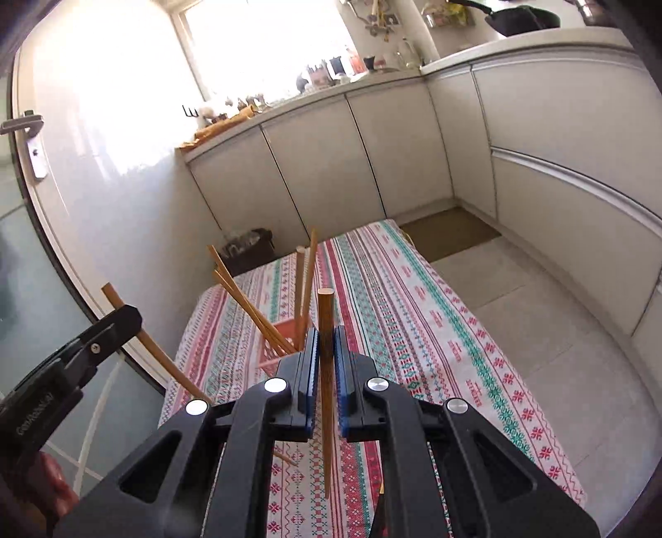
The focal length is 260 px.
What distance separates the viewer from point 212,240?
1.123 m

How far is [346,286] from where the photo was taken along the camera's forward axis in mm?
537

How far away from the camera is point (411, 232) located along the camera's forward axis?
49.24 inches

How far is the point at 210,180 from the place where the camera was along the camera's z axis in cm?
110.2

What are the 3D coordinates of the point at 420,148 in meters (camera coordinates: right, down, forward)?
(0.464, -0.616, 1.092)

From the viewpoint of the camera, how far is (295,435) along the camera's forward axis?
0.217ft

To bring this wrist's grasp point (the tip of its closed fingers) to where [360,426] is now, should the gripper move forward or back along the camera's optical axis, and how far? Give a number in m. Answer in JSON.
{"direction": "back", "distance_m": 0.061}

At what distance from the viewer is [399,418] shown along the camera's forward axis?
65 millimetres

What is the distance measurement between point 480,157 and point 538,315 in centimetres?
65.6

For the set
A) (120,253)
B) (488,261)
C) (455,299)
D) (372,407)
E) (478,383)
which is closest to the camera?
(372,407)

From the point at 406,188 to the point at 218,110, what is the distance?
133.6cm

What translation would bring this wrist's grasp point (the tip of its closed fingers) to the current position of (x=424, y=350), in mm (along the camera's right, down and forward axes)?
(141, 75, 209)

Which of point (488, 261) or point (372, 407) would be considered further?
point (488, 261)

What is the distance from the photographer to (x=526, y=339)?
1.805ft

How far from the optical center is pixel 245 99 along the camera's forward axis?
1384 millimetres

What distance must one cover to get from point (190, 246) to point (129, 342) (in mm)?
621

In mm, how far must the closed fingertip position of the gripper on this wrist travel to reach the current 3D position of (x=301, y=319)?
200

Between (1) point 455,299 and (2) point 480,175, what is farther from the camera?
(2) point 480,175

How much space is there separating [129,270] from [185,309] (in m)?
0.265

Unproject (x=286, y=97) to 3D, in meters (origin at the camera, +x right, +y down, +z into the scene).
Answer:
(-0.273, -1.196, 1.423)

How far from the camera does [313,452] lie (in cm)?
26.8

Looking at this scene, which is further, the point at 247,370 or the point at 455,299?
the point at 247,370

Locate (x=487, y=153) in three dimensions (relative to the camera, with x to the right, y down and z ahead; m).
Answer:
(0.625, -0.465, 0.765)

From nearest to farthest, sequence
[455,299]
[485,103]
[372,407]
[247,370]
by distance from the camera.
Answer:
1. [372,407]
2. [455,299]
3. [247,370]
4. [485,103]

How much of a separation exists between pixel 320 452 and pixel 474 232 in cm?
113.8

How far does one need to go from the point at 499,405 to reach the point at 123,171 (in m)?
1.089

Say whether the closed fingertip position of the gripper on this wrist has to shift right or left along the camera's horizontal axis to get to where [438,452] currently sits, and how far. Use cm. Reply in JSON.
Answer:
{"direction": "right", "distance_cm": 3.4}
